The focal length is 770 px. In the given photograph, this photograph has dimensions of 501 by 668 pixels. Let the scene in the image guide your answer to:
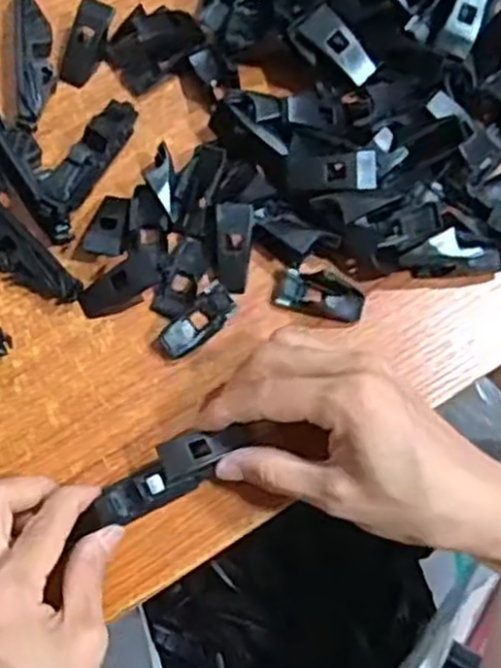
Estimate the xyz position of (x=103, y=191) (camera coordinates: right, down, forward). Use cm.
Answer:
(-7.4, -7.0, 38.7)

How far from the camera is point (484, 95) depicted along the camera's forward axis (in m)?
0.401

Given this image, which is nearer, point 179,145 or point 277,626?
point 179,145

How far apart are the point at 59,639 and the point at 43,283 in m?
0.166

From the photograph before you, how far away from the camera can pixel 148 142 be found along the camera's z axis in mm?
396

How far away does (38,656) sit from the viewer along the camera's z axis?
0.888 ft

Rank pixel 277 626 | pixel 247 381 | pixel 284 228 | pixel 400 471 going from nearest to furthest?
1. pixel 400 471
2. pixel 247 381
3. pixel 284 228
4. pixel 277 626

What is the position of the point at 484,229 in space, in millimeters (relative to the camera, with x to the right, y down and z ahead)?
(112, -49, 394)

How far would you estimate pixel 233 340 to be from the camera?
0.374m

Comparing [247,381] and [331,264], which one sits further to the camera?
[331,264]

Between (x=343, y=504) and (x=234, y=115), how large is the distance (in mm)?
195

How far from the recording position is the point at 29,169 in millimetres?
370

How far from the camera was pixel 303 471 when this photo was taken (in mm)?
314

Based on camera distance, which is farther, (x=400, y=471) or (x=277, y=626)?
(x=277, y=626)

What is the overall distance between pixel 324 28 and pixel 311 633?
0.534 metres

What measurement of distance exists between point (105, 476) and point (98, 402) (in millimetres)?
35

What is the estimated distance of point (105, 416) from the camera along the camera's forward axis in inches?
13.98

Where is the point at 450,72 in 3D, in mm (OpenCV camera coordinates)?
(95, -125, 400)

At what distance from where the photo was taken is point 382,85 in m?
0.398

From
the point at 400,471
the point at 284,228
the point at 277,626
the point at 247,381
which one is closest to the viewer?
the point at 400,471

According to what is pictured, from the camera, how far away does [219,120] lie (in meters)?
0.389

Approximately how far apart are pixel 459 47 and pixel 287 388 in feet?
0.654

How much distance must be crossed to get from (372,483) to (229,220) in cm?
14.4
